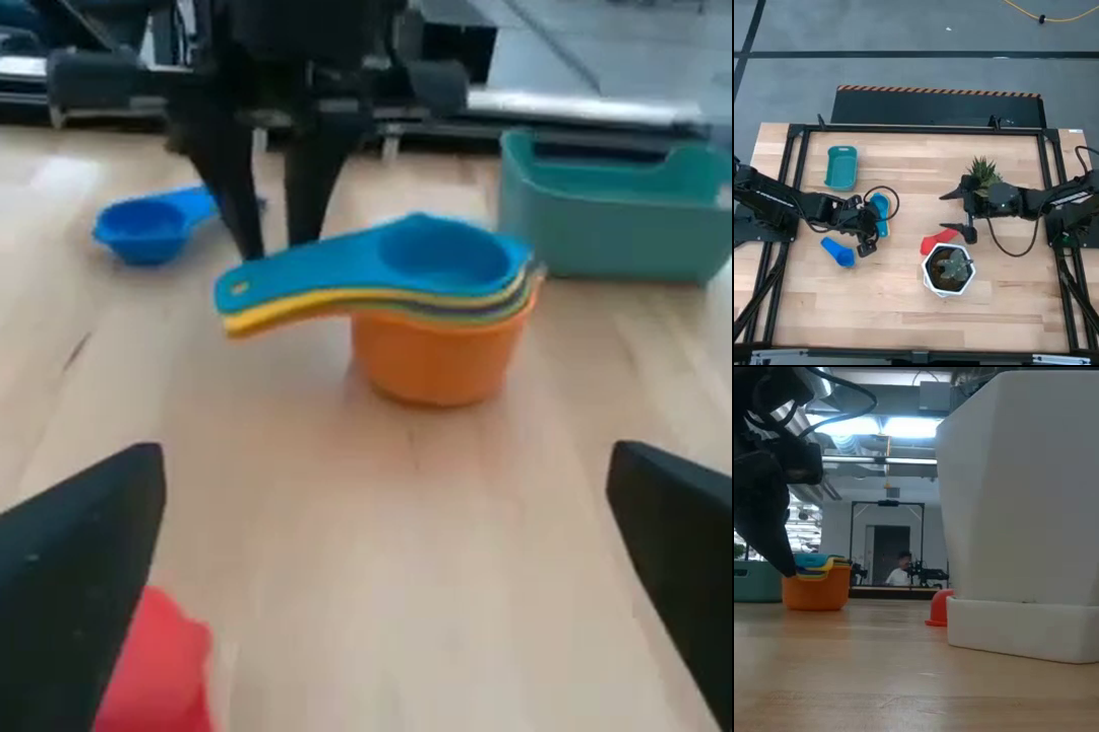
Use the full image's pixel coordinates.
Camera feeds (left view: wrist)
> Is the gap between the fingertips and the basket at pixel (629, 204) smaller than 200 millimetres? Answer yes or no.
no
